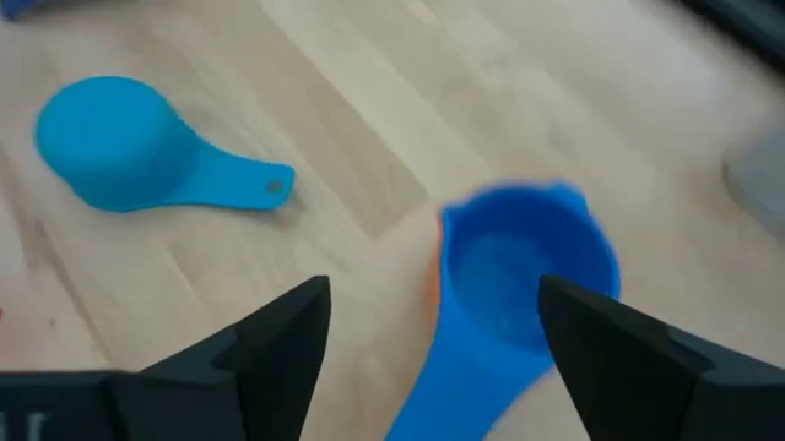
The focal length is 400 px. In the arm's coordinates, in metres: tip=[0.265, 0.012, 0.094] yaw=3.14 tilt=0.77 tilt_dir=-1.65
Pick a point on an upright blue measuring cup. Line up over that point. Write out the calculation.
Upright blue measuring cup: at (528, 263)
Going straight down, the gripper lands at: (400, 338)
Error right in the picture ≈ 0.069 m
Error up in the picture ≈ 0.038 m
Picture right, in the arm's axes = (cos(yaw), sin(yaw)) = (cos(3.14), sin(3.14)) = (-1.000, 0.002)
Picture up, in the arm's axes = (-sin(yaw), cos(yaw)) = (-0.002, -1.000)
Move = error right × picture right + error up × picture up = 0.069 × (-1.000, 0.002) + 0.038 × (-0.002, -1.000) = (-0.069, -0.038) m
New position = tip + move = (0.265, 0.012) + (-0.069, -0.038) = (0.196, -0.026) m
Distance to move = √((-0.069)² + (-0.038)²) = 0.079 m
Lined up before moving (within 0.02 m)? 0.079 ≥ 0.02, so no
